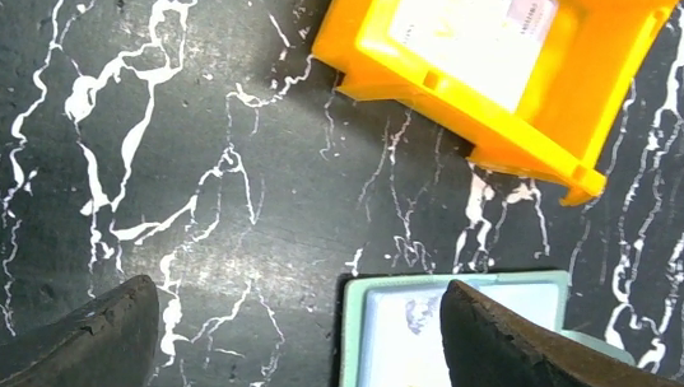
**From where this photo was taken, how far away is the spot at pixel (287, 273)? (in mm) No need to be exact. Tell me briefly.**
The spot at pixel (287, 273) appears at a camera distance of 289 millimetres.

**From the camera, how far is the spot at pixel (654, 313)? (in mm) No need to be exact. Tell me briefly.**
From the viewpoint of this photo, the spot at pixel (654, 313) is 406 millimetres away.

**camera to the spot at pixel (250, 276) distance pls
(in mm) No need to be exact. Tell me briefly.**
Measured from the camera, the spot at pixel (250, 276) is 282 millimetres away.

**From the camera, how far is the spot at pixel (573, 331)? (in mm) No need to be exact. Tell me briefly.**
Along the camera's viewing axis, the spot at pixel (573, 331) is 375 millimetres out.

